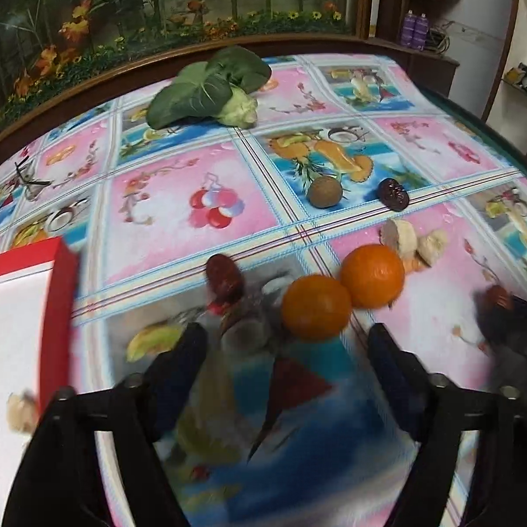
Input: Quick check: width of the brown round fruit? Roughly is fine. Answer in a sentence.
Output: The real width of the brown round fruit is roughly 0.02 m.
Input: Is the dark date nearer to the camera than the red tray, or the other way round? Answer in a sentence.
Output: Measured from the camera, the closer of the red tray and the dark date is the red tray.
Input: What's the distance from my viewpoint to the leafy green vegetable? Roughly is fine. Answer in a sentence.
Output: The leafy green vegetable sits 0.21 m from the camera.
